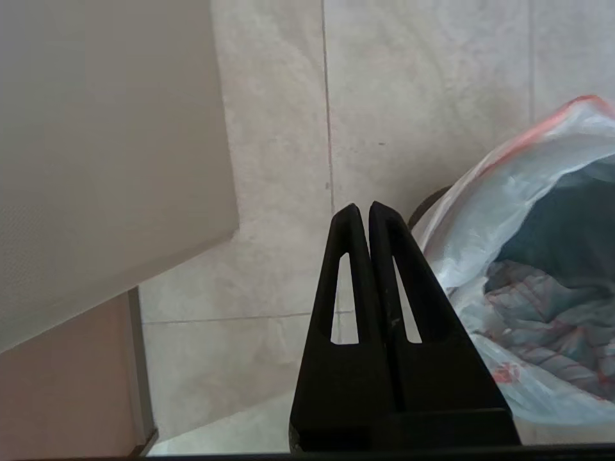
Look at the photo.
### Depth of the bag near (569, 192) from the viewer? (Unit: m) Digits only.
0.423

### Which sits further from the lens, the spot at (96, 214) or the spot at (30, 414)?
spot at (30, 414)

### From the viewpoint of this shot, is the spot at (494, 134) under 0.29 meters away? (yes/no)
no

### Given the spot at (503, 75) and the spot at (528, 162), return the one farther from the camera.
spot at (503, 75)

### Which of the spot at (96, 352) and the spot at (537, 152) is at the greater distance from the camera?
spot at (96, 352)

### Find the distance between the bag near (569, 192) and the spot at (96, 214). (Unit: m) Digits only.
0.442

